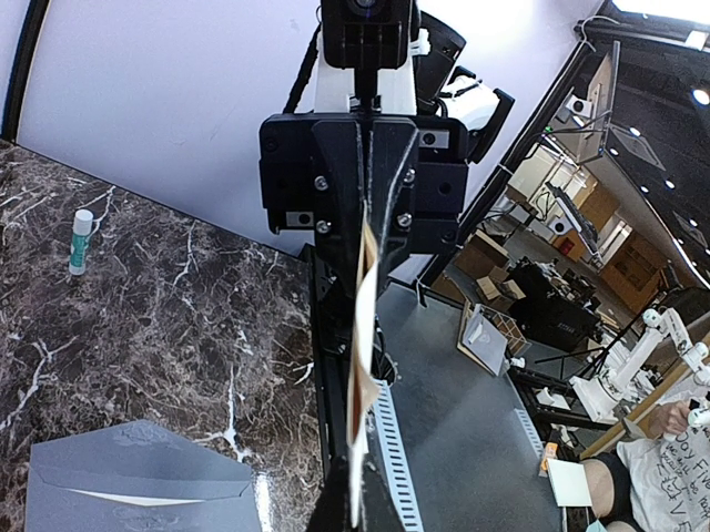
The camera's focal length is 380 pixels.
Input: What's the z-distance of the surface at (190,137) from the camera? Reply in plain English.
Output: From the lens, the surface at (190,137) is about 65.6 centimetres away.
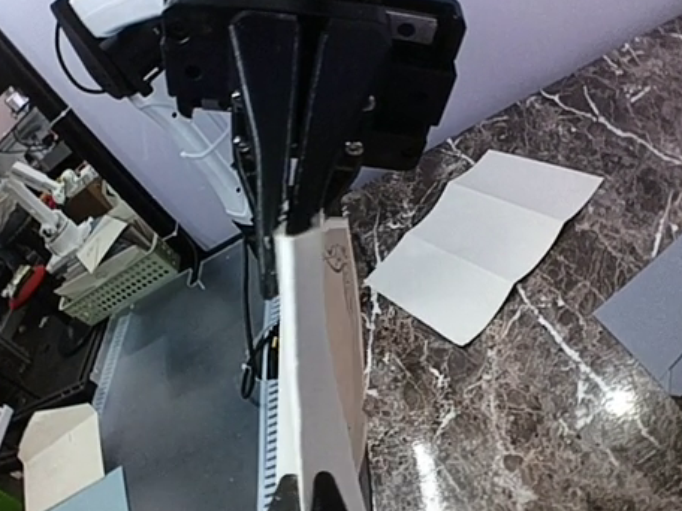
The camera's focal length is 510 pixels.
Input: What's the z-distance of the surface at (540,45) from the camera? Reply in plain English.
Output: From the lens, the surface at (540,45) is about 70.2 centimetres away.
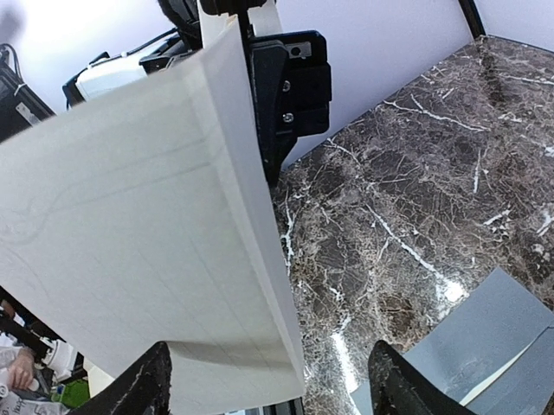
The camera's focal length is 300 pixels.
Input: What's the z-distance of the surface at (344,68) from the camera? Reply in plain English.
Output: From the lens, the surface at (344,68) is about 62.0 centimetres away.
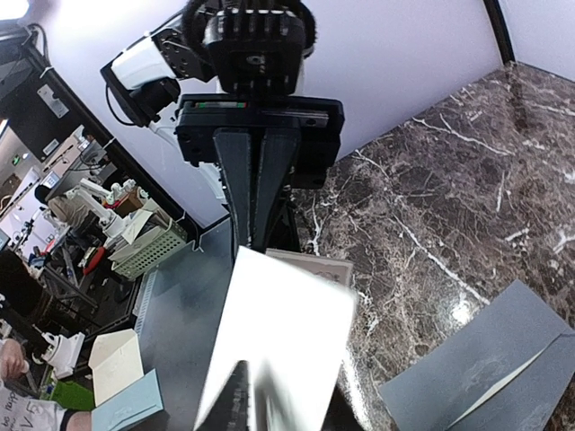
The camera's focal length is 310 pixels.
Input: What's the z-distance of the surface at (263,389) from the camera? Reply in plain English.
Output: From the lens, the surface at (263,389) is about 8.1 centimetres away.
